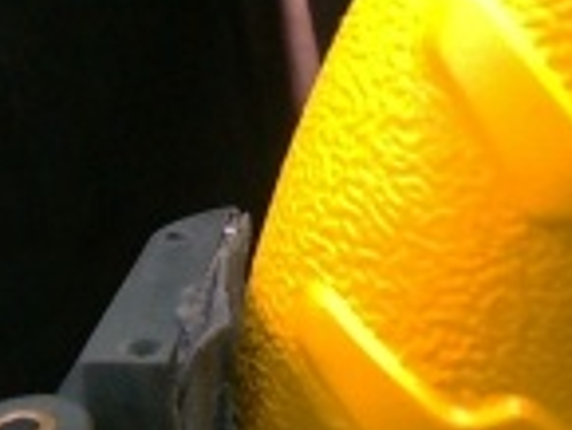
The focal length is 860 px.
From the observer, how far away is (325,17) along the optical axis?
4.816 ft

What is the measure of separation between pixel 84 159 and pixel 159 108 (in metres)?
0.139

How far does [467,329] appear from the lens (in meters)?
0.068

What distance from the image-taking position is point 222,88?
134.5 centimetres

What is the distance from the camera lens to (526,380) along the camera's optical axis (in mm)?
69

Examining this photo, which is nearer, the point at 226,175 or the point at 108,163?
the point at 108,163

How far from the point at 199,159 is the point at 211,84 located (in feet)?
0.380

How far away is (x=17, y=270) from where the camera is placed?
1.171 metres

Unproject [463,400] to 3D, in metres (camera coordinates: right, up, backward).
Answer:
(0.015, -0.015, -0.070)

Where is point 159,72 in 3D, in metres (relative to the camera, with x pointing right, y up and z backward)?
(-0.179, 0.204, -1.258)

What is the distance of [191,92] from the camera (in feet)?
4.279

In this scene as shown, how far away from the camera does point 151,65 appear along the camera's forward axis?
4.084 ft

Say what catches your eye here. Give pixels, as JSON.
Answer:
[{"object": "textured yellow ring-shaped tube", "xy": [506, 270]}]

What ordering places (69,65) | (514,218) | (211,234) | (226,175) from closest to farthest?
1. (514,218)
2. (211,234)
3. (69,65)
4. (226,175)

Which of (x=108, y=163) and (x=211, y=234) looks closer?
(x=211, y=234)

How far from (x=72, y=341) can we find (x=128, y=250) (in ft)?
0.491

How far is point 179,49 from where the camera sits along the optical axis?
1.277 metres

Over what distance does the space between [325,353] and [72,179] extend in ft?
3.805
